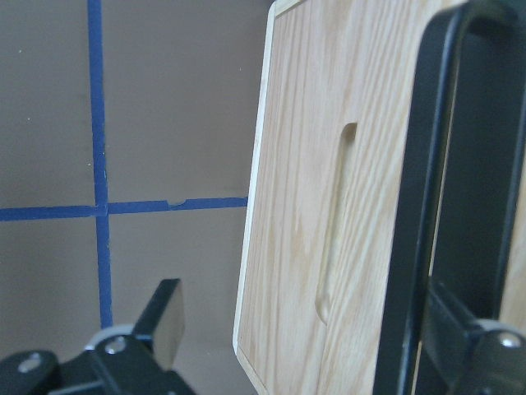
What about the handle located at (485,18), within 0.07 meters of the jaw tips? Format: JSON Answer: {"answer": false}
